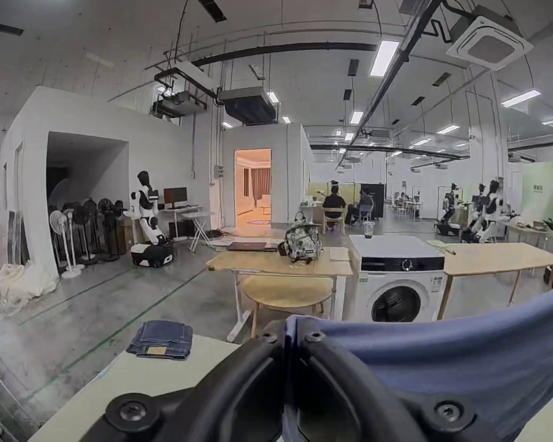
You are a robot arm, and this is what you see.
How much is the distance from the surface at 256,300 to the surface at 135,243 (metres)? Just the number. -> 3.8
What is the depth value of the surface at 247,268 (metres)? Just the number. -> 1.4
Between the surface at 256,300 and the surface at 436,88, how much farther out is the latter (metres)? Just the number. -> 3.9
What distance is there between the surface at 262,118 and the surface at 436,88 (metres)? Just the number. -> 6.3
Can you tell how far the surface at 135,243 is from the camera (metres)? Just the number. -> 4.1
